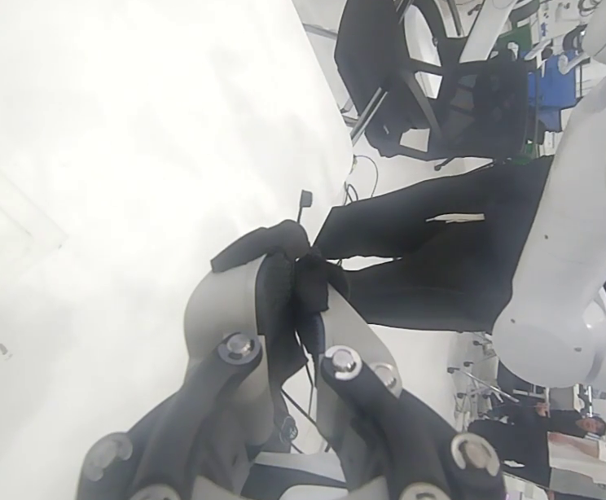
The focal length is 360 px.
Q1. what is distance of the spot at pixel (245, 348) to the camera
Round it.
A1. 0.09 metres

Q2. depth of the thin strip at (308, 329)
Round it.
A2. 0.11 metres

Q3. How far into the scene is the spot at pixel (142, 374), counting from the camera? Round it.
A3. 0.31 metres

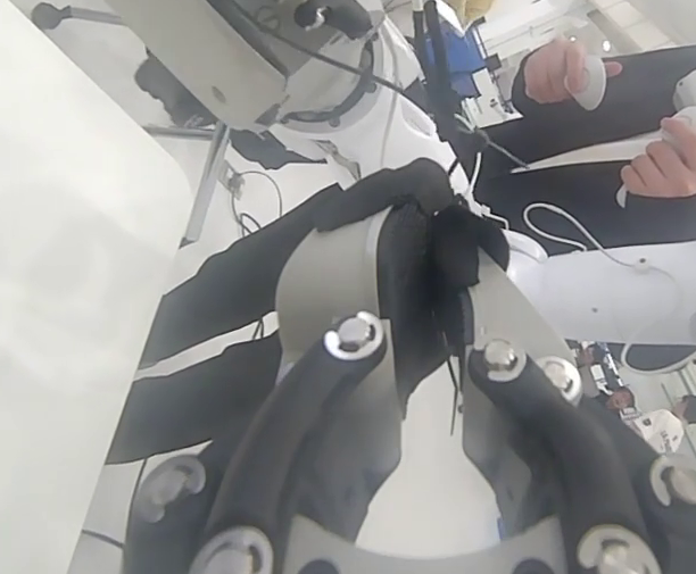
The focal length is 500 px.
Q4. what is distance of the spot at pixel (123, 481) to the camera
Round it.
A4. 1.26 metres

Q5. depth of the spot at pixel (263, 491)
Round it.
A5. 0.07 metres

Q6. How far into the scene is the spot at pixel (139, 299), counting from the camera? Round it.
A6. 0.53 metres

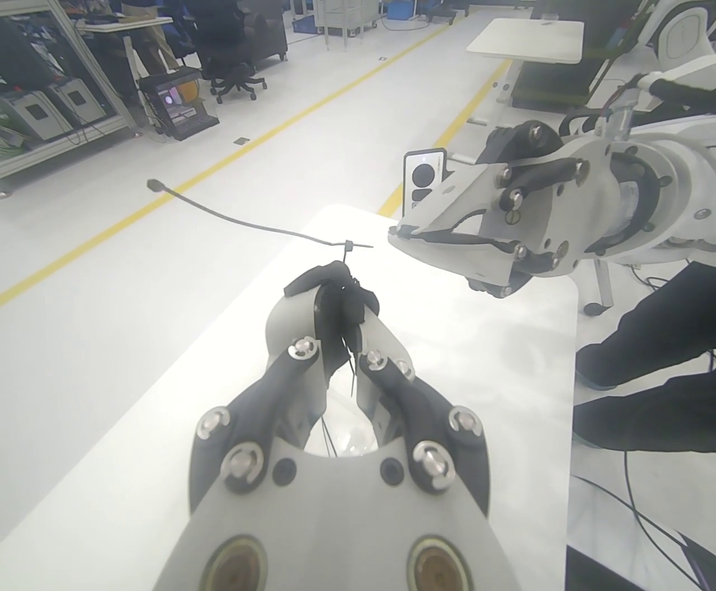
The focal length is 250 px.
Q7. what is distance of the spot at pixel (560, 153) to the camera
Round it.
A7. 0.15 metres

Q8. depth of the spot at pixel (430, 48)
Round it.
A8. 3.77 metres

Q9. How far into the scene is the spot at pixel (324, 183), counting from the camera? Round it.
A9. 1.89 metres

